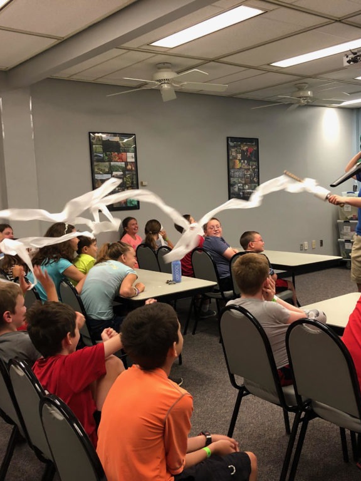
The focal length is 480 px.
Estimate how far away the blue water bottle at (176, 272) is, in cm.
402.3
